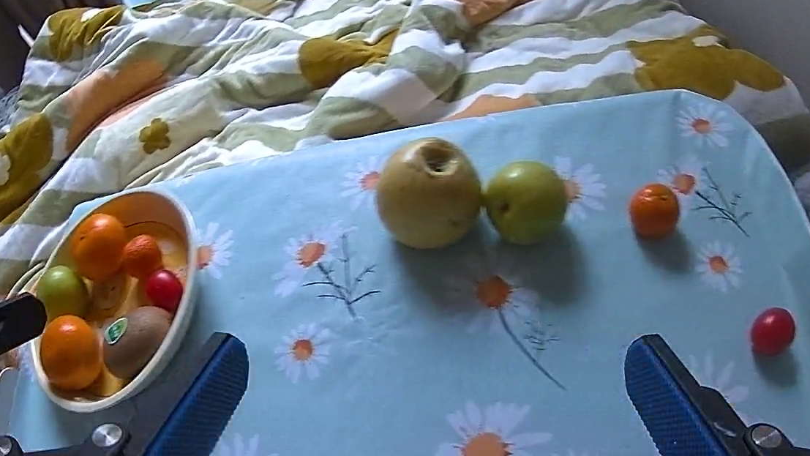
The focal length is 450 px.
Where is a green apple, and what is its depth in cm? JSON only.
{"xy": [526, 200], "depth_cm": 26.7}
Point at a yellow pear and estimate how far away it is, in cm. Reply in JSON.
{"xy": [427, 192], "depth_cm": 26.8}
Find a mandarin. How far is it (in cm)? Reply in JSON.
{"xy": [653, 211], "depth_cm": 27.0}
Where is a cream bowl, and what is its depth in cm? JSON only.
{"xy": [180, 225], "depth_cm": 32.3}
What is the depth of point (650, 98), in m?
0.369
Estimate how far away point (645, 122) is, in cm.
35.2
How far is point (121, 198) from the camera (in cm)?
33.3
